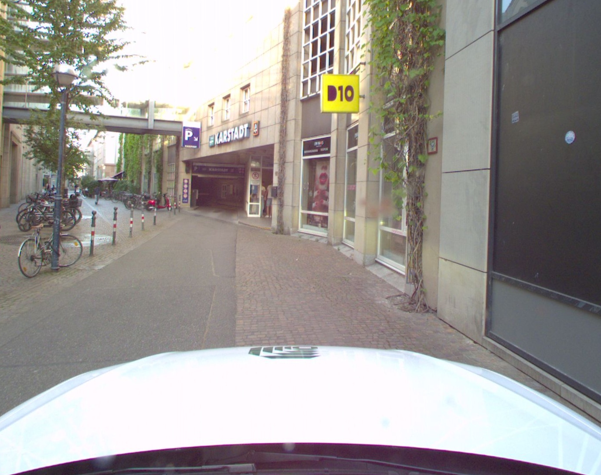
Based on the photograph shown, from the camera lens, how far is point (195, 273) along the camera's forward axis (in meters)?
7.84

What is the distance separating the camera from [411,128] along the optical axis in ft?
18.9

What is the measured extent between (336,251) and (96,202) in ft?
99.8

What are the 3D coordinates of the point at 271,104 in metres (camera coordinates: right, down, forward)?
(-1.14, -5.02, 15.63)

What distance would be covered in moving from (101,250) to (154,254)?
5.49ft

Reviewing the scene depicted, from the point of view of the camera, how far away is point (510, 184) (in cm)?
400

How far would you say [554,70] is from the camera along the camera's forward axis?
335cm

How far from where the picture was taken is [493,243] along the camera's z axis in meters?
4.30

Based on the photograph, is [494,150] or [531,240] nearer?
[531,240]

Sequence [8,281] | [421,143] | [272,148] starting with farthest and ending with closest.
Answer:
[272,148] > [8,281] > [421,143]

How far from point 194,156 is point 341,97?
17621 mm

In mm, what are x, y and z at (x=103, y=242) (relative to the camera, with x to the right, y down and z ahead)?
(-5643, 149, 11811)

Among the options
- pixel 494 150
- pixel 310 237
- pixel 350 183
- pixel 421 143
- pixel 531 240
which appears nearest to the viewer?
pixel 531 240

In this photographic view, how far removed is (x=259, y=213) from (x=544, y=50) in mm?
18263

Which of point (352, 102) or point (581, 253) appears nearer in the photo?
point (581, 253)

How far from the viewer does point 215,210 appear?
1141 inches

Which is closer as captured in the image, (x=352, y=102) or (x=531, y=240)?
(x=531, y=240)

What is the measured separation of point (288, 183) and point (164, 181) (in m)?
20.6

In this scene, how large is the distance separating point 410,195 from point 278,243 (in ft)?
21.4

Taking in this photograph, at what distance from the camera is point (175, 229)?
1585 cm

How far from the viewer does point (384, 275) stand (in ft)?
26.0

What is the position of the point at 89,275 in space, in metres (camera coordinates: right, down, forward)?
(-3.91, 0.69, 7.72)

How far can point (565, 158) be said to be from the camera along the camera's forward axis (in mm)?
3296
